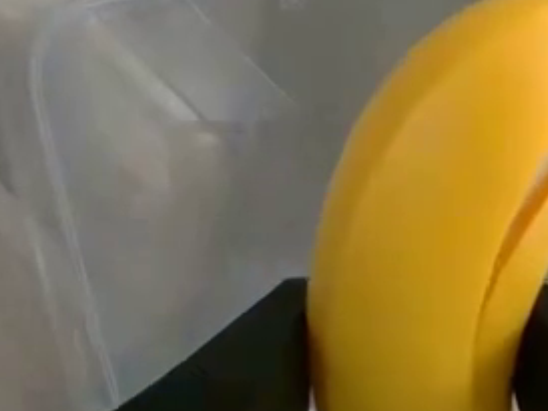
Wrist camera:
closest to cam between the spot at pixel 183,103 and the spot at pixel 414,319?
the spot at pixel 414,319
Tell me the distance between the camera and the spot at pixel 416,255. Roughly is fine.
about 81 mm
The spot at pixel 41,283 and the spot at pixel 324,393: which one is nearer to the camera?
the spot at pixel 324,393
Looking at this photo, what's the depth of the spot at pixel 326,169? Roughly is fine.
about 152 mm
